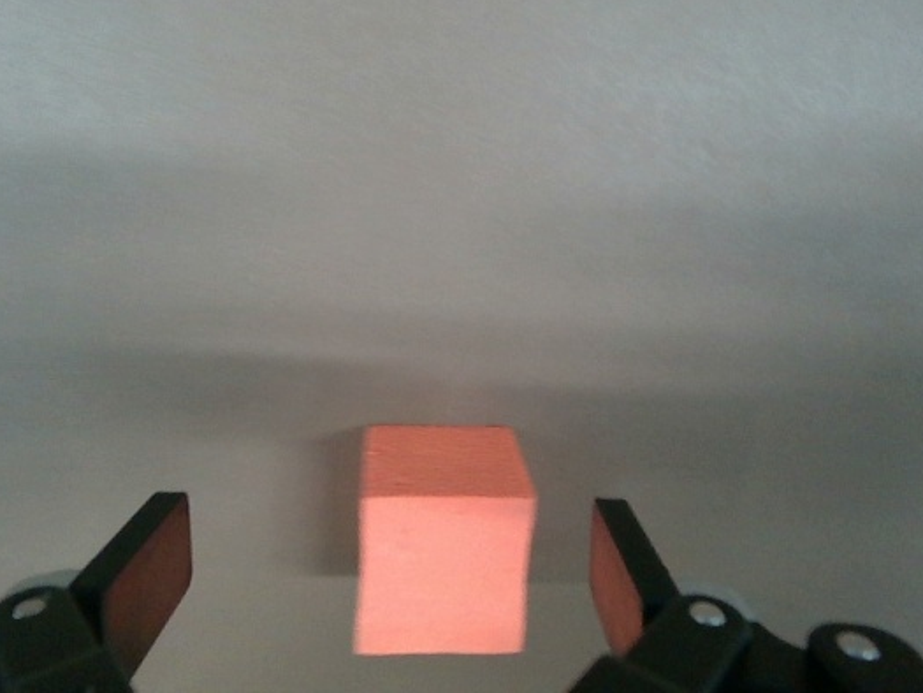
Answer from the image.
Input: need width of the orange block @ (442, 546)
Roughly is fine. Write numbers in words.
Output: sixty millimetres
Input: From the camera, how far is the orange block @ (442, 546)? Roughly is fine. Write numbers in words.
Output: two hundred thirty-three millimetres
